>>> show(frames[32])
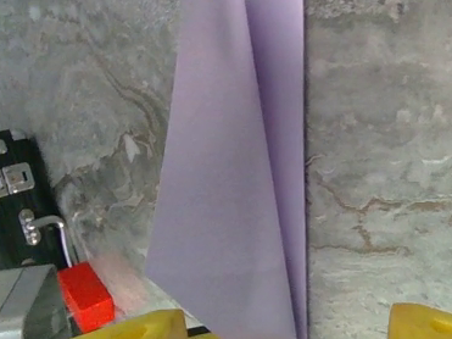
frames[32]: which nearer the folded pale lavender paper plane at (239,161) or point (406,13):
point (406,13)
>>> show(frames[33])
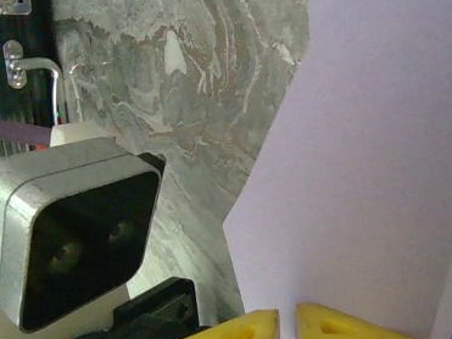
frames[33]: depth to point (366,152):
0.102 m
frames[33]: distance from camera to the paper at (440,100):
0.082 m
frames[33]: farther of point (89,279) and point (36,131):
point (36,131)
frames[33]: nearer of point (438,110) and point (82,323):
point (438,110)
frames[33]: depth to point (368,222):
0.104 m
